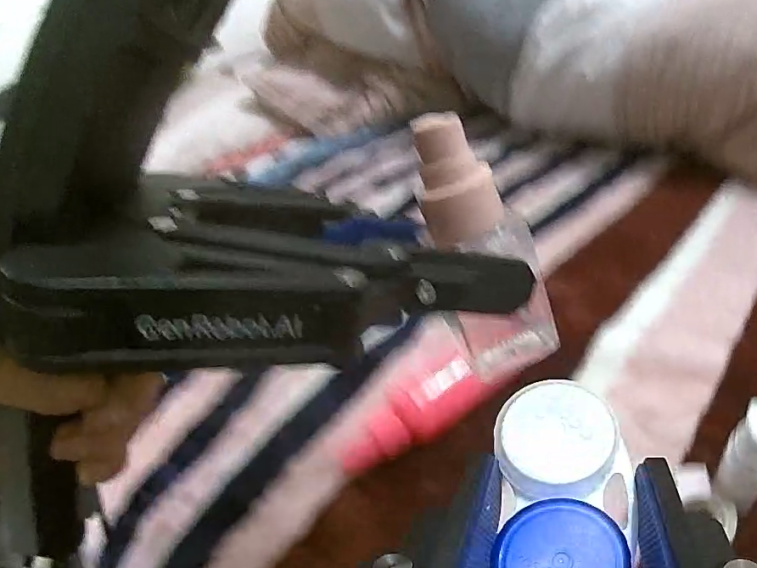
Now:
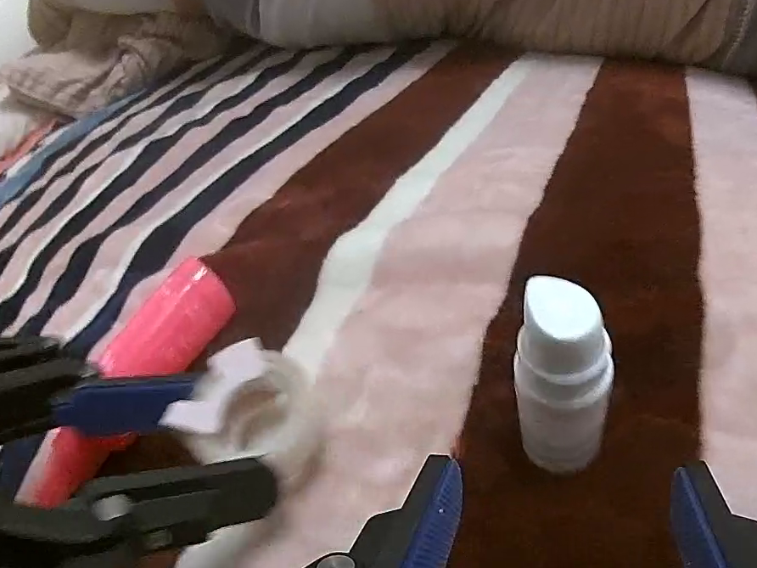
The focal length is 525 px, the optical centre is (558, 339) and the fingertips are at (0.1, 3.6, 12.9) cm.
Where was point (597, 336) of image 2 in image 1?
out of view
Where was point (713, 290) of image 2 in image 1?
out of view
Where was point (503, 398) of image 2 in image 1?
[706, 463]
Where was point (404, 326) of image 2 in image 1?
[647, 405]
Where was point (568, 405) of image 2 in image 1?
[751, 479]
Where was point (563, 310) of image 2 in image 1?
out of view
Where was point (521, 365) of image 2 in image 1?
[732, 451]
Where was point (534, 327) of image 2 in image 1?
[748, 432]
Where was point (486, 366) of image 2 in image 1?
[697, 441]
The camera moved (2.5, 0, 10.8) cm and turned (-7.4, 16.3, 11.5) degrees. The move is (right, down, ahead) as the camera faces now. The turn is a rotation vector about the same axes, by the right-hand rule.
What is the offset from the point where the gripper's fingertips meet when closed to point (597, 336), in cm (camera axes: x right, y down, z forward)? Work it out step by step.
In image 1: out of view, so can't triangulate
Depth ≈ 11.5 cm
Right of the camera = (x - centre x) * depth / focal length = (597 - 558) * 11.5 / 525 = 0.9 cm
Down from the camera = (y - centre y) * depth / focal length = (336 - 339) * 11.5 / 525 = -0.1 cm
From the fingertips = (right, down, depth) - fingertips = (0.9, -0.1, 11.5) - (0.1, 3.6, 12.9) = (0.8, -3.7, -1.4) cm
Between the fingers? no
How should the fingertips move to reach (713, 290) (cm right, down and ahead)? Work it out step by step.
In image 1: out of view, so can't triangulate
Depth ≈ 19.7 cm
Right of the camera ≈ 6.0 cm
Down from the camera ≈ -1.9 cm
From the fingertips = (right, down, depth) - fingertips = (6.0, -1.9, 19.7) - (0.1, 3.6, 12.9) = (5.9, -5.5, 6.8) cm
Between the fingers? no
